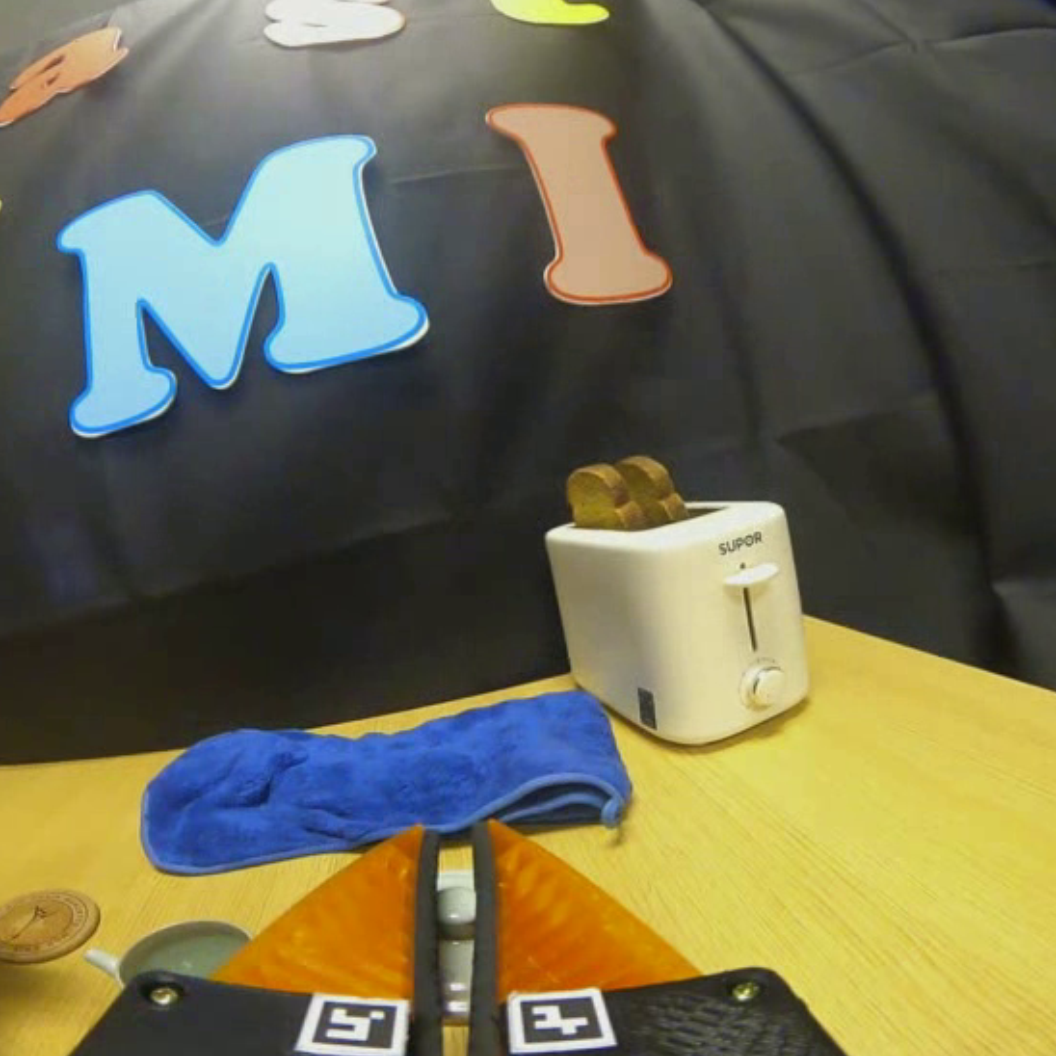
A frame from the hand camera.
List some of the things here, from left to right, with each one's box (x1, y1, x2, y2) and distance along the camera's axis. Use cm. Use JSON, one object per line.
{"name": "colorful letter cutout", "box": [58, 135, 428, 437], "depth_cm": 53.2}
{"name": "blue towel", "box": [141, 690, 630, 875], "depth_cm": 36.9}
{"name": "colorful letter cutout", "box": [486, 104, 673, 304], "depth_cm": 58.3}
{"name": "white toaster", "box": [545, 501, 809, 744], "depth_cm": 34.8}

